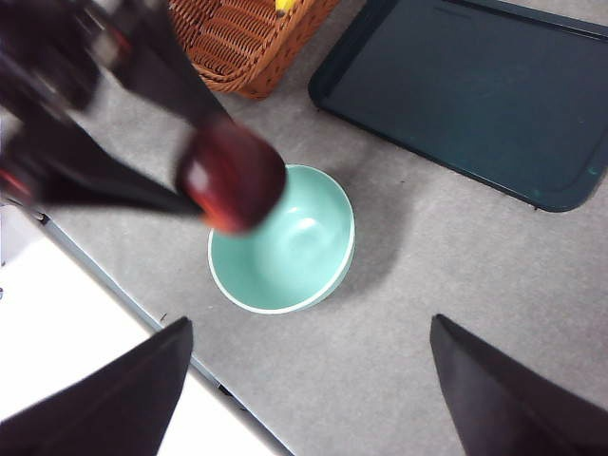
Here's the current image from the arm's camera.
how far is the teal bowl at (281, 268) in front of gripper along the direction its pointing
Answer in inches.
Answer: 8.9 inches
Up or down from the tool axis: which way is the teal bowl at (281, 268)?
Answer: down
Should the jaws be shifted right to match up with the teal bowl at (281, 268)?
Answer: no
